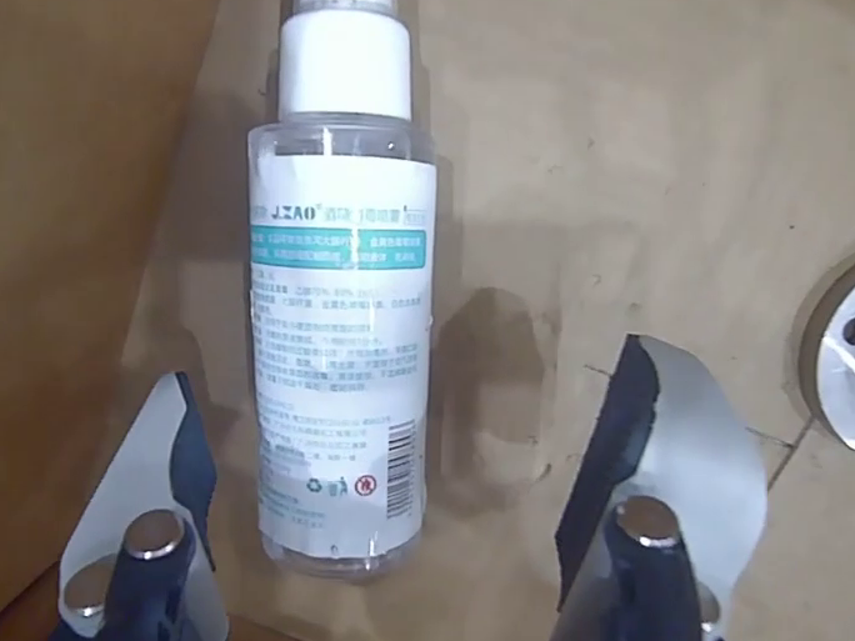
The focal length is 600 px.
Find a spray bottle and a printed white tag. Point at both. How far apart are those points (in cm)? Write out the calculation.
Spray bottle: at (341, 174), depth ≈ 11.2 cm
Printed white tag: at (341, 234), depth ≈ 11.5 cm
Offset in the image plane ≈ 1.1 cm
Depth offset = 11.5 - 11.2 = 0.3 cm
Total distance = sqrt(offset in the image plane^2 + depth offset^2) = sqrt(1.1^2 + 0.3^2) = 1.1 cm
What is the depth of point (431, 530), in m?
0.169
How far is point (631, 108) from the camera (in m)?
0.135
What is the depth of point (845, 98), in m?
0.128
